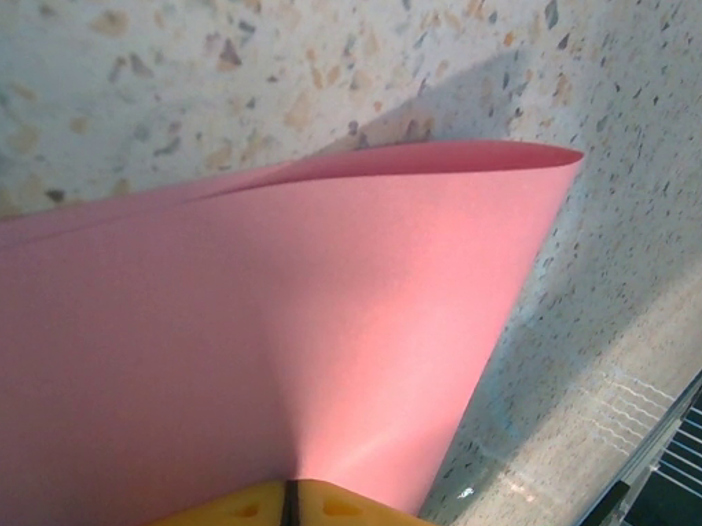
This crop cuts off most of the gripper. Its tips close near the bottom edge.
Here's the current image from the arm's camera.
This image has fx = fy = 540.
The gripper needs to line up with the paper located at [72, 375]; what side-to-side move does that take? Should be 2.2 centimeters to the left.
